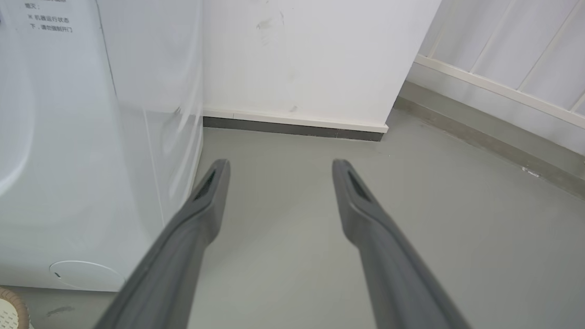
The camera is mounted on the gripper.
Which is nearer to us in this shot, point (462, 10) or the white wall at (309, 44)?
The white wall at (309, 44)
Which one is more distant from the lens: point (112, 7) or point (49, 18)?
Point (112, 7)
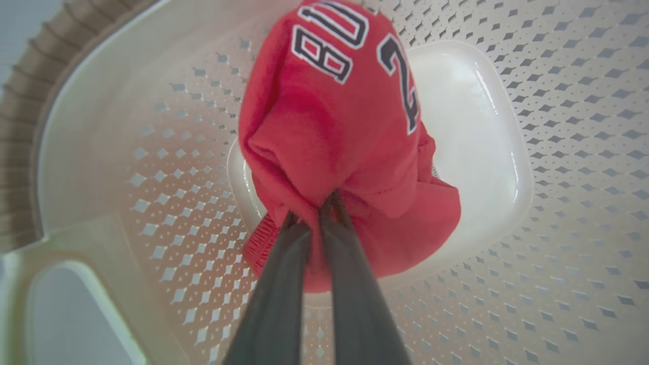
Which is nearer to us in this shot, point (467, 110) or point (596, 64)?
Point (596, 64)
Which one is more distant from the lens: point (242, 247) or point (235, 40)?
Point (242, 247)
